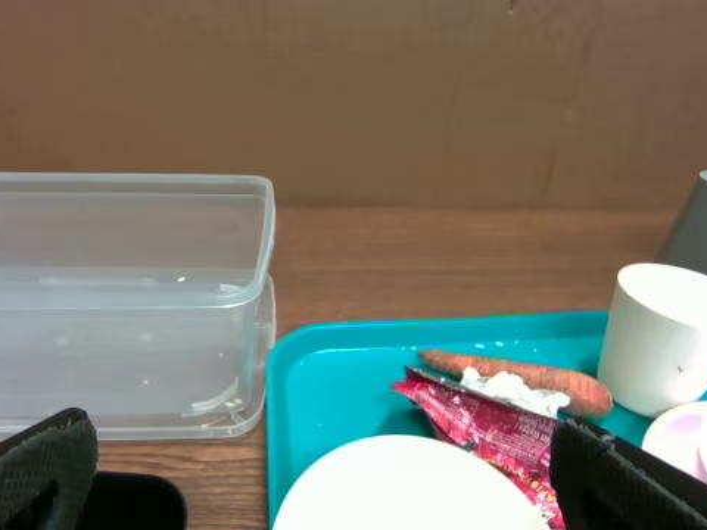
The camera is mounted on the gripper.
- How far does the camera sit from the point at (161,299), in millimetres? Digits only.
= 245
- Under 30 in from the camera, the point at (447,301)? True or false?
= true
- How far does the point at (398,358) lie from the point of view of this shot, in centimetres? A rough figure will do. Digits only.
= 37
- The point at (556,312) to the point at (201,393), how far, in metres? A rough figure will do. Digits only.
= 0.32
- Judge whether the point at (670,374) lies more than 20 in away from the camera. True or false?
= false
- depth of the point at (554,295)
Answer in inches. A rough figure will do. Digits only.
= 18
